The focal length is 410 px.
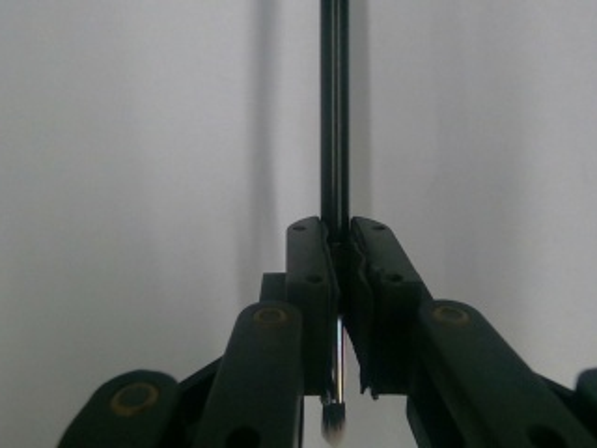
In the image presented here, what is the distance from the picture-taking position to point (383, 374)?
0.078 meters

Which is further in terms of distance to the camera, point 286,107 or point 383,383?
point 286,107

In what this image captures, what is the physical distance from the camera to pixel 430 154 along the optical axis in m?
0.149

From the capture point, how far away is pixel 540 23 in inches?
5.71

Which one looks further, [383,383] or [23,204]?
[23,204]

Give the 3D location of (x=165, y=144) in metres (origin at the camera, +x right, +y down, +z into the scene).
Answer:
(-0.047, -0.028, 0.143)

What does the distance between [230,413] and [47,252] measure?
4.96 inches

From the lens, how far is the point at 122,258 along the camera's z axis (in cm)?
14.7

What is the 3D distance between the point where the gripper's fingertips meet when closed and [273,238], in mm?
42

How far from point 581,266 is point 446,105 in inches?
3.32

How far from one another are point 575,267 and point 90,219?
0.609 feet

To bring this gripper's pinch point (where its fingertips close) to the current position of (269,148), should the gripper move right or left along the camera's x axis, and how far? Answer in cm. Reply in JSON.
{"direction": "left", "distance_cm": 1.9}

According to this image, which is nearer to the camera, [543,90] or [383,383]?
[383,383]

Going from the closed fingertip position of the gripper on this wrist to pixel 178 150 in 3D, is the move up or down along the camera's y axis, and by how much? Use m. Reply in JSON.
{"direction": "up", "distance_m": 0.032}

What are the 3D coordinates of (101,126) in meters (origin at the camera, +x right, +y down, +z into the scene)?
(-0.068, -0.034, 0.140)

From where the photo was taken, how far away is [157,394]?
54 millimetres

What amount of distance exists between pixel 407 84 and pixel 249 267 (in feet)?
0.288

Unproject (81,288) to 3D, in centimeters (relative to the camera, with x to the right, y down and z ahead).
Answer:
(-7.9, 2.4, 14.8)

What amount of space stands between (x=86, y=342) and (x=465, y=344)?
5.49 inches

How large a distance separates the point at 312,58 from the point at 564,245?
12.0 centimetres

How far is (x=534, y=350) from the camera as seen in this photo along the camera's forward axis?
0.163 metres

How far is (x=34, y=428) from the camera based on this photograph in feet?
0.504

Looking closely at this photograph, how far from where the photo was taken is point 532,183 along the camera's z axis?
15.3 cm

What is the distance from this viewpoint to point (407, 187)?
0.150 meters

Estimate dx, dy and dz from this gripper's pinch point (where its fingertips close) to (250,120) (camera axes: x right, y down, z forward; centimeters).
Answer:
(-2.6, -4.3, 3.1)
